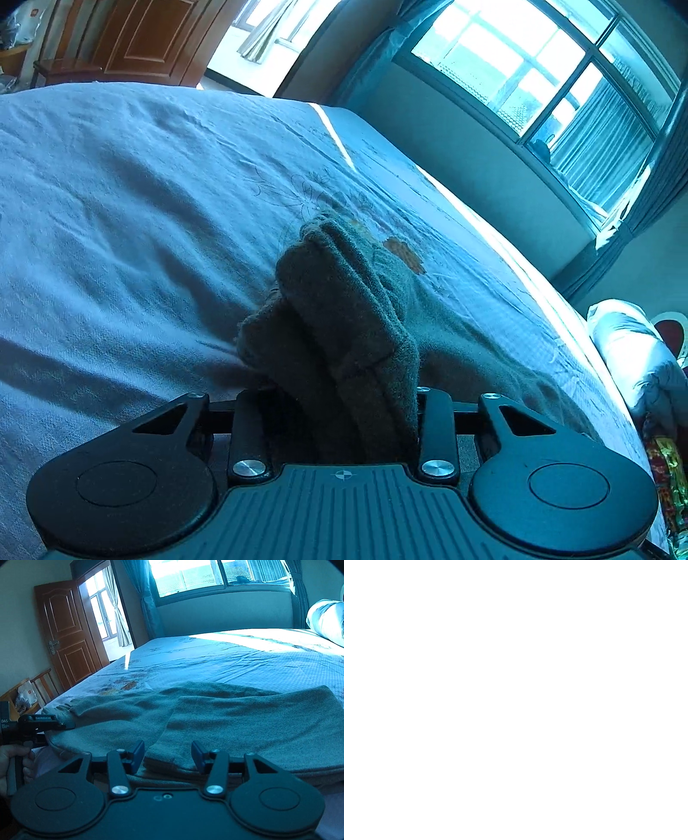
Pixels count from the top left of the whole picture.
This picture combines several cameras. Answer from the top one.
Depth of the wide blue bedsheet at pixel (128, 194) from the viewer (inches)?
The depth is 6.4 inches.
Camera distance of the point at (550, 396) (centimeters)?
The point at (550, 396) sits about 28.4 centimeters away.
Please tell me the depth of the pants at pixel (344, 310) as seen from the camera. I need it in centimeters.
Close to 9.1 centimeters.
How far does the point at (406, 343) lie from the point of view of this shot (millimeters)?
Maybe 93 millimeters.
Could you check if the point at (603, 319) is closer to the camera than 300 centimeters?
Yes
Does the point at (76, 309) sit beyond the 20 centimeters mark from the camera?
No
